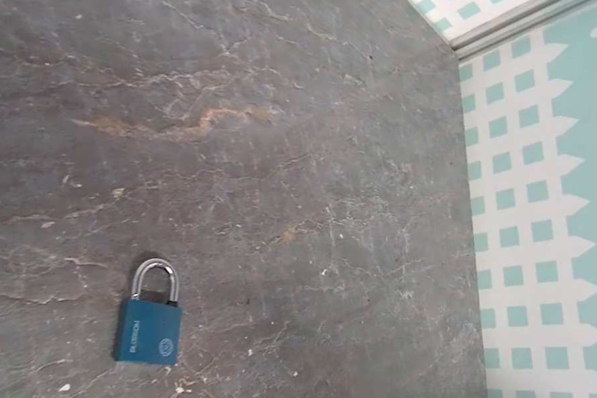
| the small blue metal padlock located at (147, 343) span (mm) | 65 |
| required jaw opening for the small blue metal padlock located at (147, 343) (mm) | 36 |
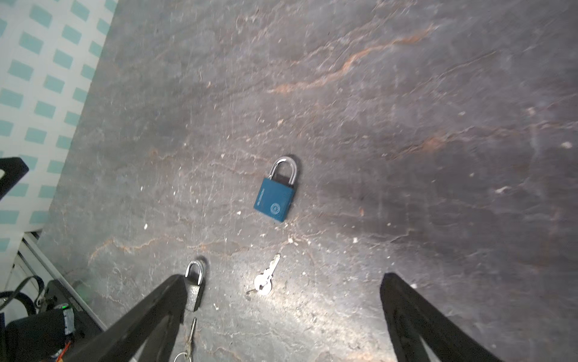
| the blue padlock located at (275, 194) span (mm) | 64 |
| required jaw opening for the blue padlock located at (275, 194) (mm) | 37 |
